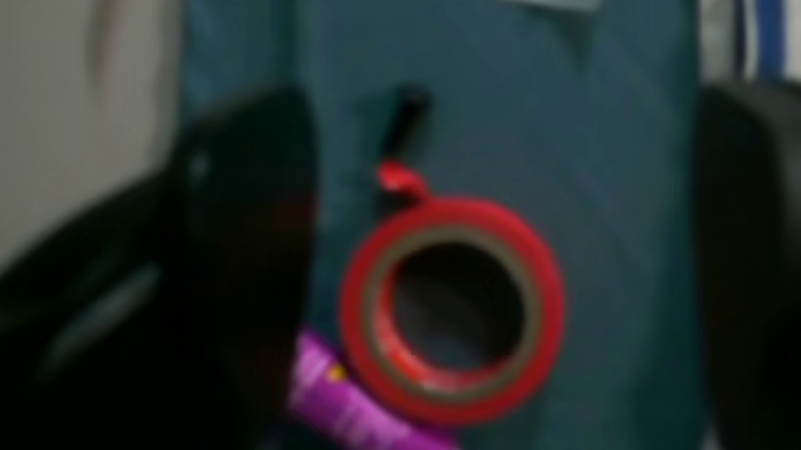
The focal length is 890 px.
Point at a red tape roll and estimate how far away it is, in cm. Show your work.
Pixel: (446, 396)
Opposite edges: (452, 198), (452, 427)
Apparent span = 427 − 198 = 229 px
True span ≈ 4.9 cm
Depth = focal length × true span / apparent span = 890 × 4.9 / 229 = 19.0 cm
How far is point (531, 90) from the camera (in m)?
0.198
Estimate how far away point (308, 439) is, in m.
0.209
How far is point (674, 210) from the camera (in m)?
0.198
